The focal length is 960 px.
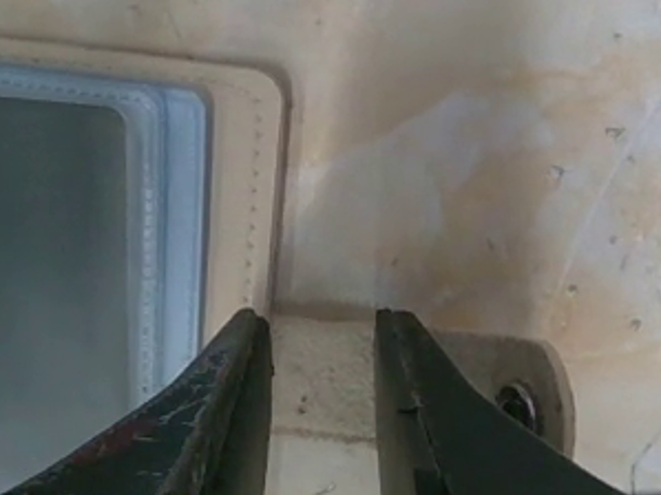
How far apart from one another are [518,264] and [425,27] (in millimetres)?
39

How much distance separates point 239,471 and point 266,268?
1.62 inches

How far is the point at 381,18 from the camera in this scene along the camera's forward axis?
0.454 feet

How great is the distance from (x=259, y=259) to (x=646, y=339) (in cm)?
6.1

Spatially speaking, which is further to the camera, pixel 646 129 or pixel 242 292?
pixel 242 292

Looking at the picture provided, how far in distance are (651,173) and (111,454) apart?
87 mm

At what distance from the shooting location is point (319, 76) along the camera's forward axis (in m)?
0.14

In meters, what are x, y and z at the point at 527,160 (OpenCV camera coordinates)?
(0.029, -0.013, 0.141)

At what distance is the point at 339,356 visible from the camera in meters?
0.16

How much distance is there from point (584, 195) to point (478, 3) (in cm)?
3.2

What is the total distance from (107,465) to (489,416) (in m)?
0.04

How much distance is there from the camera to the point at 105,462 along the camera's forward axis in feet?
0.29

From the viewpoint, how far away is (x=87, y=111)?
14.7 cm

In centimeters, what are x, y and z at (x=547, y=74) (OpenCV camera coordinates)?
(3.1, -2.5, 13.6)

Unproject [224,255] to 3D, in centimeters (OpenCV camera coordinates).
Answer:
(-1.7, 0.1, 15.5)

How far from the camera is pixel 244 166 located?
150 millimetres

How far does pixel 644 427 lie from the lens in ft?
0.49

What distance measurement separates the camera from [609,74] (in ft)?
0.44

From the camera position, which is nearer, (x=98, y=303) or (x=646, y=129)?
(x=646, y=129)

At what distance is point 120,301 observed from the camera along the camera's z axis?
15.6 centimetres

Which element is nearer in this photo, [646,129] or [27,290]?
[646,129]
